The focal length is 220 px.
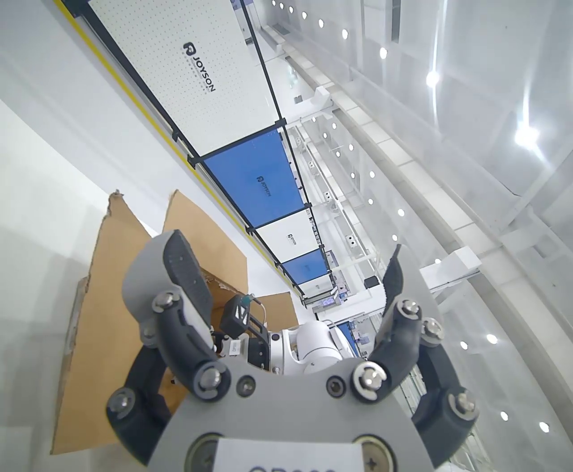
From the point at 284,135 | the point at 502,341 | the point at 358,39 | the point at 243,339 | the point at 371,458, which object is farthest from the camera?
the point at 358,39

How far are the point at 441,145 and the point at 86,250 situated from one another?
5.797m

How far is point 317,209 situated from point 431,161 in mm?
3292

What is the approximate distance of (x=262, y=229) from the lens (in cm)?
367.5

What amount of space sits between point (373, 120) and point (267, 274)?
17.678ft

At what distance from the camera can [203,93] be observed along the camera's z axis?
196.0 centimetres

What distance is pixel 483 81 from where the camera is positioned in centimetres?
314.4

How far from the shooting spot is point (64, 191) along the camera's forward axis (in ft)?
1.172

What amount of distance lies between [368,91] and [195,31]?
18.349ft

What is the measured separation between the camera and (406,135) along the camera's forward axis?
206.40 inches

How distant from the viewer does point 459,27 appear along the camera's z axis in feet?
9.980

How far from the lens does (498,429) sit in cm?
421.3

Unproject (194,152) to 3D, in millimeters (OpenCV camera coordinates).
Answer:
(-1097, -941, 2359)

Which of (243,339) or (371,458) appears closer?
(371,458)

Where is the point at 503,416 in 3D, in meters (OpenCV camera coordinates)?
(4.688, 4.014, 4.074)

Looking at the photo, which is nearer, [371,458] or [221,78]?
[371,458]

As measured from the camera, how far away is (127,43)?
1534 millimetres

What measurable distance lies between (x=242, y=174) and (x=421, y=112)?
4.364 meters

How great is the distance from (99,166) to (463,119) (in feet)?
17.512

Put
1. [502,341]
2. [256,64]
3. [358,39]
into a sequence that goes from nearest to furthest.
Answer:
[256,64]
[502,341]
[358,39]

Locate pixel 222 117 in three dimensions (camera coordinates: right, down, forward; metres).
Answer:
(-0.714, -1.230, 2.164)

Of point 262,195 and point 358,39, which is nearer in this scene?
point 262,195

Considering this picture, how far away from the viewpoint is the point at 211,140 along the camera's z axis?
7.589 ft
